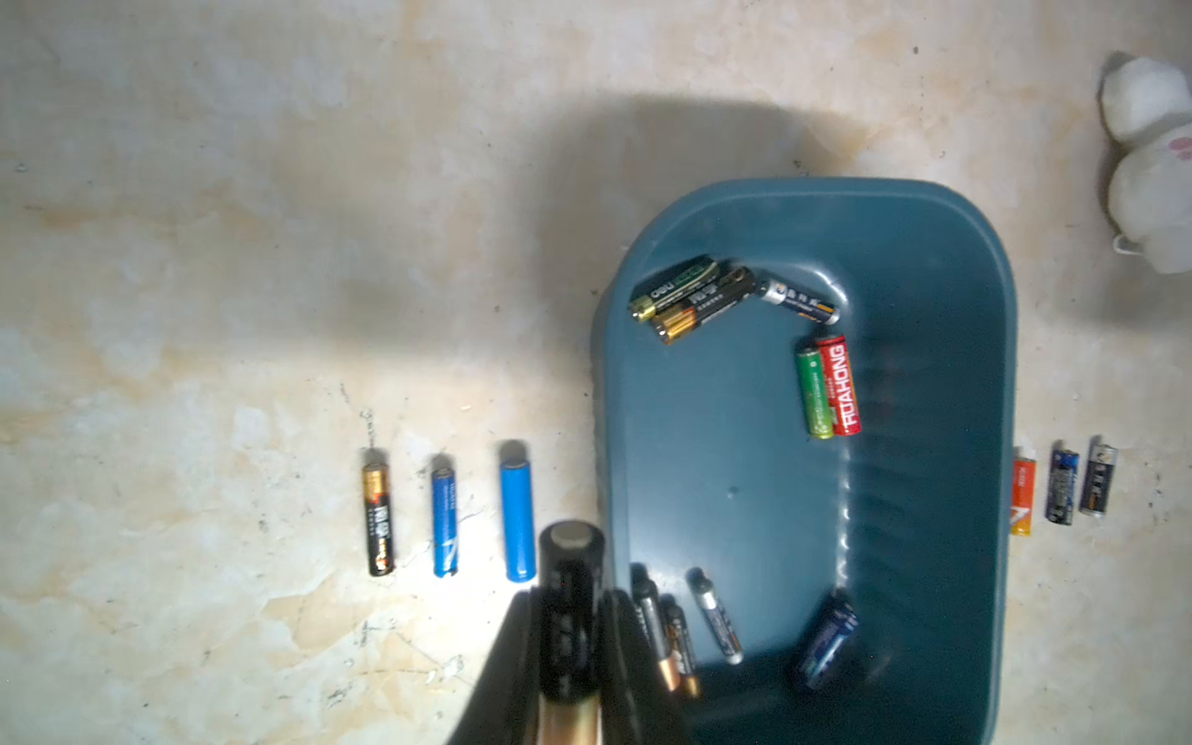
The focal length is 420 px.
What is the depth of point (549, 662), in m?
0.080
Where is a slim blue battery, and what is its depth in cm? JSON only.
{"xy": [444, 477], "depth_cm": 17.5}
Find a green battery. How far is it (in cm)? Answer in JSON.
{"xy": [809, 363], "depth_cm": 20.5}
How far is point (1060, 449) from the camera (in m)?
0.259
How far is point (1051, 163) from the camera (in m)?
0.241
